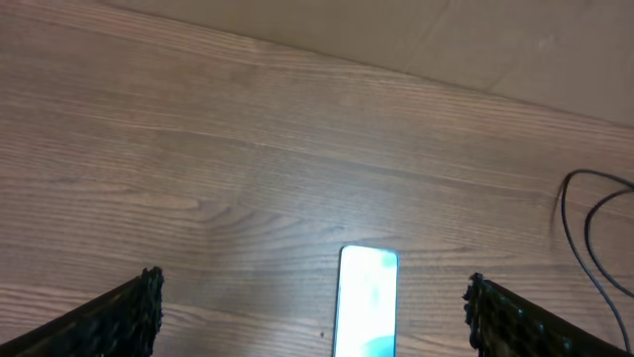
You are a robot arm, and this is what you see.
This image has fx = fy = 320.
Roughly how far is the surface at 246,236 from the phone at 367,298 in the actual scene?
16.7 cm
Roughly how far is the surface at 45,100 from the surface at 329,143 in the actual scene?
36.7 cm
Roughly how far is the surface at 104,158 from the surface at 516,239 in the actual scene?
56.4 cm
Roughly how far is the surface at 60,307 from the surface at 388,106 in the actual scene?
47.8 cm
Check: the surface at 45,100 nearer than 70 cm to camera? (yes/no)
Yes
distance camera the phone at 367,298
39.3 cm
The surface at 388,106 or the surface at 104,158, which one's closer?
The surface at 104,158
